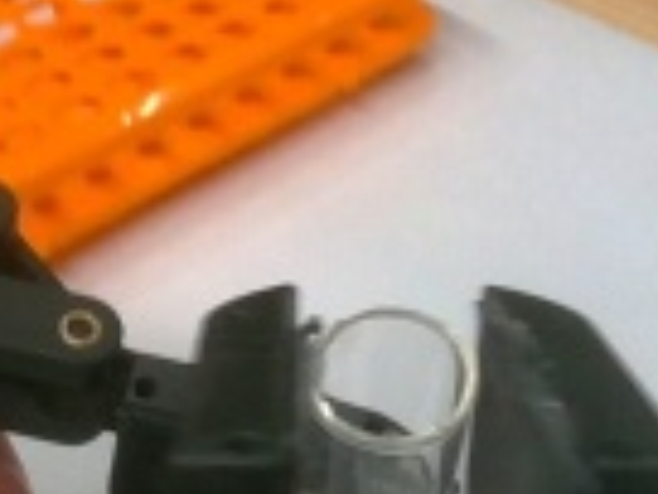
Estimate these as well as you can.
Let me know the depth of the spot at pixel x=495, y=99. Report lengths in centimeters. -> I'd say 41.7 centimeters.
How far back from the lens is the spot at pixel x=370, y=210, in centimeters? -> Looks like 37.7 centimeters.
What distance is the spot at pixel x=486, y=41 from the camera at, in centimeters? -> Close to 44.6 centimeters.
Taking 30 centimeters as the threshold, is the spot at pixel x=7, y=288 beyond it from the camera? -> No
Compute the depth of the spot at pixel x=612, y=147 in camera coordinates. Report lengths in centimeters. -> Somewhere near 39.0 centimeters.
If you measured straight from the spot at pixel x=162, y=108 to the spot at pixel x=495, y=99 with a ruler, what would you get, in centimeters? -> ~13.5 centimeters
